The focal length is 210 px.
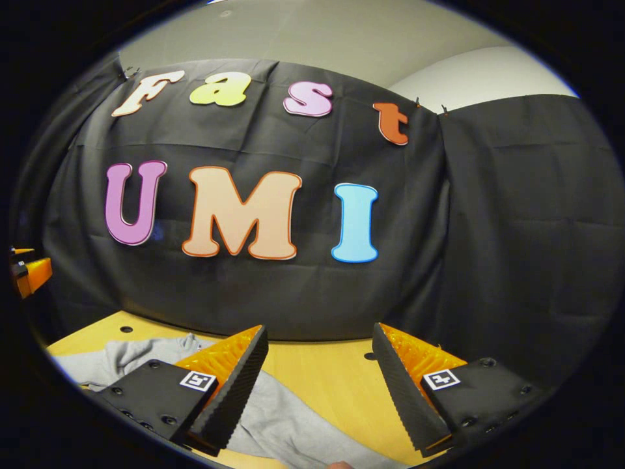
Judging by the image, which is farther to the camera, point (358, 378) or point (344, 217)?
point (344, 217)

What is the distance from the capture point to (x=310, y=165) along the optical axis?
73.0 cm

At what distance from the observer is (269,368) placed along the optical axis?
0.483 metres

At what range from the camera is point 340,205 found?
0.747 metres

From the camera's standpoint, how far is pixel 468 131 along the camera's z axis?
773 millimetres

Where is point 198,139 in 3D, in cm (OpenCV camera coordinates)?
(-40.4, -37.9, 58.8)

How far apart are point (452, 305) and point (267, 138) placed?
1096 mm

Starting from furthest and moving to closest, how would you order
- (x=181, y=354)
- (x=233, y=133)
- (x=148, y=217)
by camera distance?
(x=233, y=133)
(x=148, y=217)
(x=181, y=354)

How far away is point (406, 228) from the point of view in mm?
789

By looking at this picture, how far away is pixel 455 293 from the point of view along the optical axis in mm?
731

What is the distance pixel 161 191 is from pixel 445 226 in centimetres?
117.0

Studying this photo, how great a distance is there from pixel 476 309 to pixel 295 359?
0.733 metres

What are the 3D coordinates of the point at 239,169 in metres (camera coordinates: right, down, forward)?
(-0.250, -0.254, 0.655)

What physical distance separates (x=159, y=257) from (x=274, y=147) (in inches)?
23.53

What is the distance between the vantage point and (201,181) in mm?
601

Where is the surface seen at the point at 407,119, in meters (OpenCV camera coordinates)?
(0.522, -0.744, 0.927)

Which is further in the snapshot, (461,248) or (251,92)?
(461,248)

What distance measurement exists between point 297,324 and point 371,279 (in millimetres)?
324

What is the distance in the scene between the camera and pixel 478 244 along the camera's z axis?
26.69 inches

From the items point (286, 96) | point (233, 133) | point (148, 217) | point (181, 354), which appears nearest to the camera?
point (181, 354)

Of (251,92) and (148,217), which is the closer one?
(148,217)

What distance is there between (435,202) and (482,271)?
42.7 cm

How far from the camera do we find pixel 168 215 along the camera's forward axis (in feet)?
1.860
